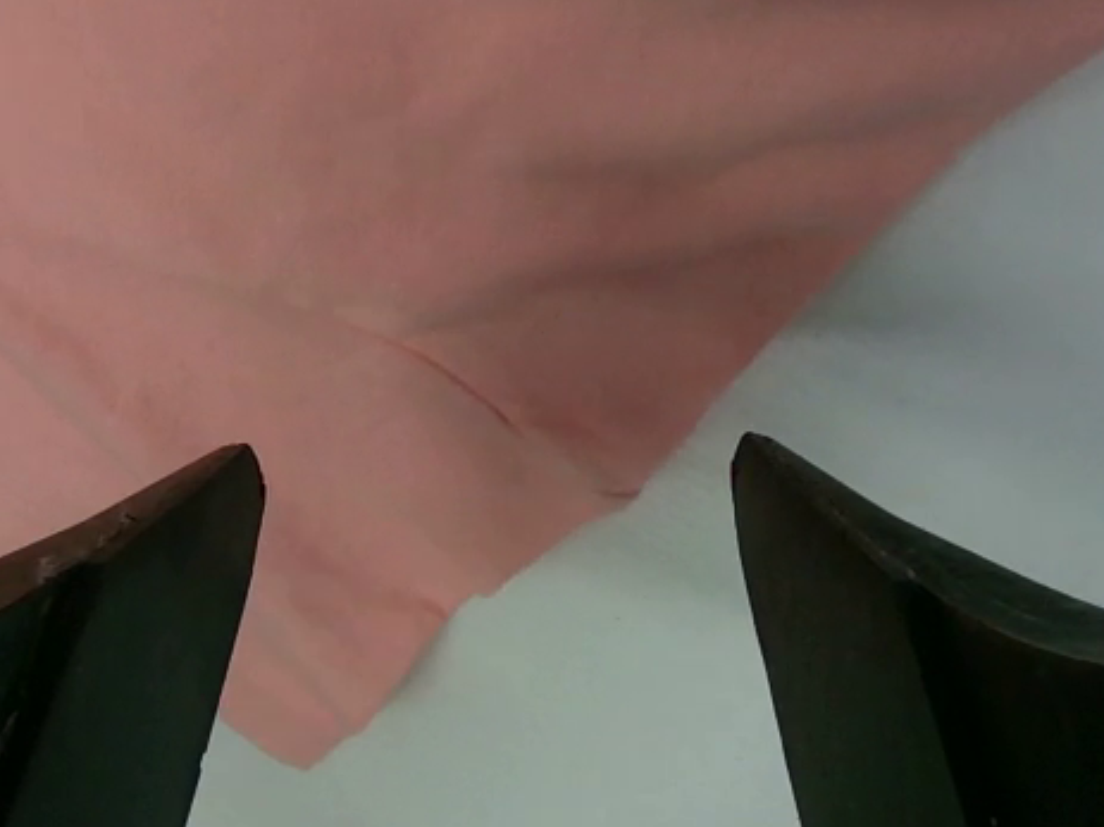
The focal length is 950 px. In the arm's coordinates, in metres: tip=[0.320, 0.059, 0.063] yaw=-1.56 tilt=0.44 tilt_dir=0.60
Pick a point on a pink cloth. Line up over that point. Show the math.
Pink cloth: at (389, 122)
Where the gripper would land: (553, 343)
Offset right in the picture ≈ -0.029 m
Offset up in the picture ≈ 0.042 m
Picture right, in the arm's axes = (cos(yaw), sin(yaw)) = (cos(-1.56), sin(-1.56)) = (0.011, -1.000)
Picture up, in the arm's axes = (-sin(yaw), cos(yaw)) = (1.000, 0.011)
Move = offset right * picture right + offset up * picture up = -0.029 * (0.011, -1.000) + 0.042 * (1.000, 0.011) = (0.042, 0.029) m
New position = tip + move = (0.320, 0.059) + (0.042, 0.029) = (0.362, 0.088) m
Distance to move = sqrt(0.042^2 + 0.029^2) = 0.051 m
Lined up before the move (within 0.02 m)? 0.051 >= 0.02, so no
